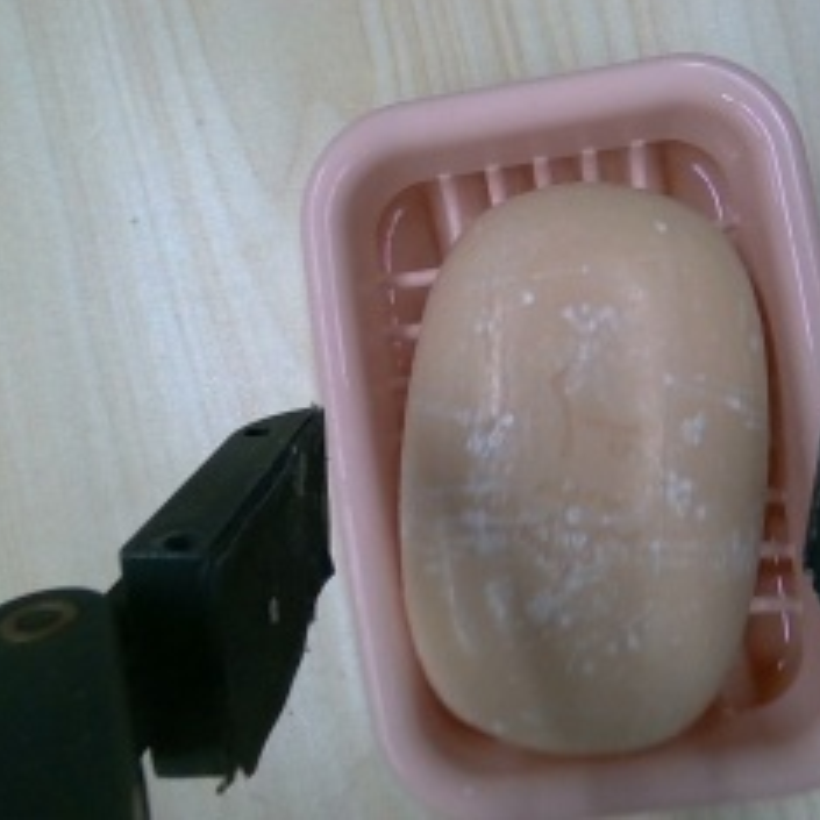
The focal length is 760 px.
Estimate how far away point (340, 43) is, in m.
0.161
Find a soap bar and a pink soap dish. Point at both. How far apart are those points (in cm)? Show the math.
Soap bar: pixel (584, 479), depth ≈ 11.1 cm
Pink soap dish: pixel (671, 127), depth ≈ 12.7 cm
Difference in the image plane ≈ 6.0 cm
Depth difference = 12.7 - 11.1 = 1.6 cm
Distance = √(difference in the image plane² + depth difference²) = √(6.0² + 1.6²) = 6.2 cm
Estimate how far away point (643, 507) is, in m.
0.111
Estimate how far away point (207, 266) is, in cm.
16.3
